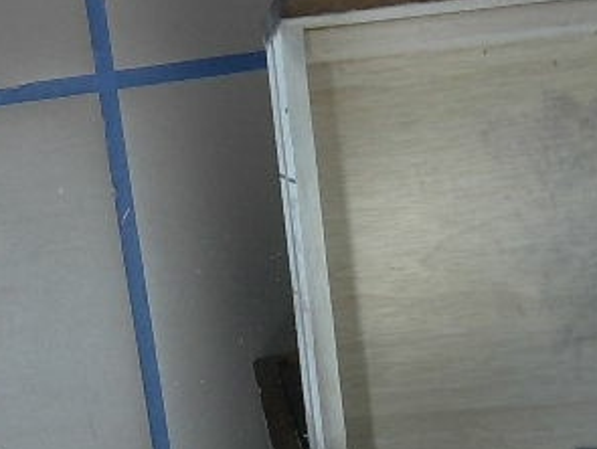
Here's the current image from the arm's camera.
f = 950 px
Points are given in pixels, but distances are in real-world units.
Q1. How far would I have to move to get from point (508, 255) to point (296, 369) in a straight line? A rough figure will do.
A1. Approx. 6 inches.

Q2. Which has the larger distance to the camera, point (417, 247) or point (136, 187)?
A2. Point (136, 187).

Q3. How much extra depth does point (296, 369) have over point (510, 288)? A rough figure will do.
A3. Approx. 4 inches.

